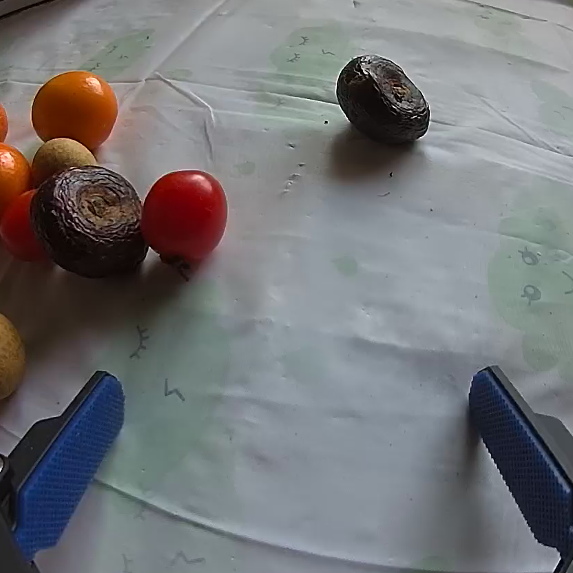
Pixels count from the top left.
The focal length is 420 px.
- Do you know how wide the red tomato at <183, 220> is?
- 26 mm
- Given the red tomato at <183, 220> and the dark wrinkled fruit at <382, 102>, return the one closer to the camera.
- the red tomato
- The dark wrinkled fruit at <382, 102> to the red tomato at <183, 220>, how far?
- 89 mm
